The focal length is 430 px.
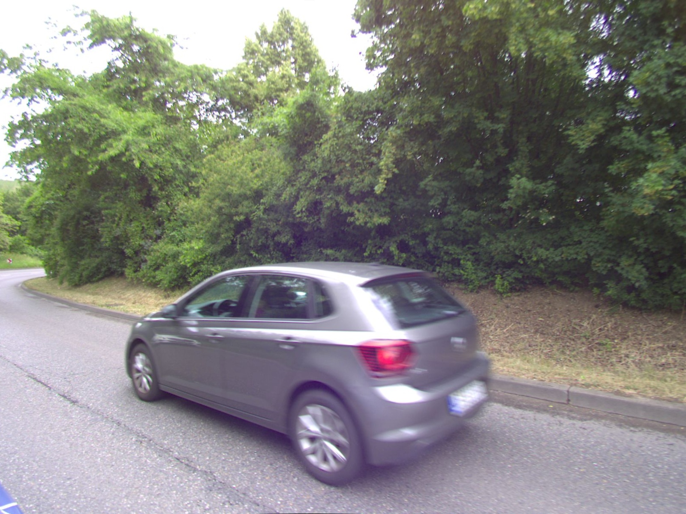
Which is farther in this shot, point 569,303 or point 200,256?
point 200,256

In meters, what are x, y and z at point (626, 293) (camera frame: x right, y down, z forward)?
(3.77, 0.48, 6.02)

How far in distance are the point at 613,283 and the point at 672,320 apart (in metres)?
0.98

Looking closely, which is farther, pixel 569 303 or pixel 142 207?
pixel 142 207

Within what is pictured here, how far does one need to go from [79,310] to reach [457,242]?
1140cm

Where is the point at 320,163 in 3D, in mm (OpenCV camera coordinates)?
(-437, -1767, 8278)

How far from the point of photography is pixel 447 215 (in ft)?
27.9

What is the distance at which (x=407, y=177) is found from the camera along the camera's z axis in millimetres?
7922

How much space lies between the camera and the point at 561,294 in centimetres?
708

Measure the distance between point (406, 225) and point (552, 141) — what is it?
10.1ft

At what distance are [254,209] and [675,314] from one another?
7.91 metres

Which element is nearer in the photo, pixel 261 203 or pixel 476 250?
pixel 476 250

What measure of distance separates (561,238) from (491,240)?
3.80ft

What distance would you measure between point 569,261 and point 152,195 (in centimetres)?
1270

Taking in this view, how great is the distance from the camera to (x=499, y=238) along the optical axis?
25.4 ft

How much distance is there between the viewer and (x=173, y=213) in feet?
49.3

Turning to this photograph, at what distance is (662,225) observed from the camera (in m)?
5.63

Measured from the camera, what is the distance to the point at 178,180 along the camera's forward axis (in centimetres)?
1493

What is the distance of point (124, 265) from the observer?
1690 centimetres

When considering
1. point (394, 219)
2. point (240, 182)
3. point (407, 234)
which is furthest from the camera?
point (240, 182)

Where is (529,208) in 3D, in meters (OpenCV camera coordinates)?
(3.04, -0.77, 7.27)

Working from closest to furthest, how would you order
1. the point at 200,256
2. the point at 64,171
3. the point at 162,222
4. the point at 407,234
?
1. the point at 407,234
2. the point at 200,256
3. the point at 162,222
4. the point at 64,171

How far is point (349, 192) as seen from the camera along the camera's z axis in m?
8.31
